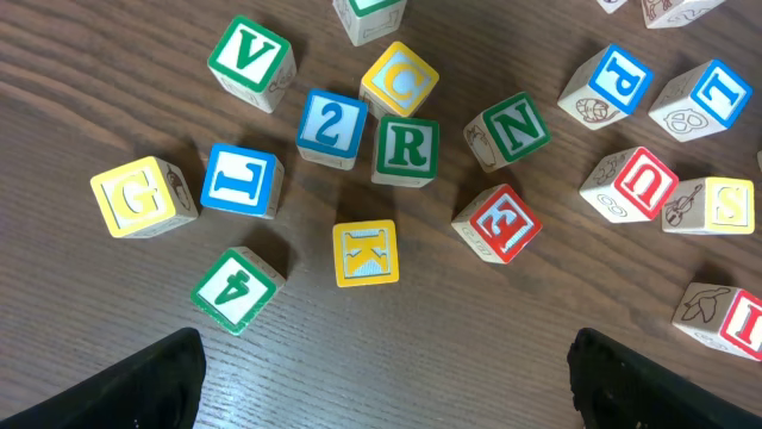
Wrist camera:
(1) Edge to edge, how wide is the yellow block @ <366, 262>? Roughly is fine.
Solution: 1 in
